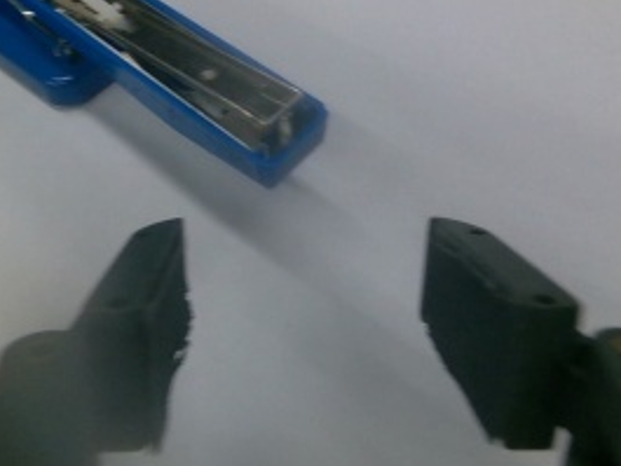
1. The stapler seen at x=113, y=50 — depth?
13.6 cm.
2. I'm wondering how far pixel x=582, y=48 is from the stapler seen at x=113, y=50.
15.5 cm.
3. I want to know how far pixel x=608, y=378 is from the camera.
6.5 cm.
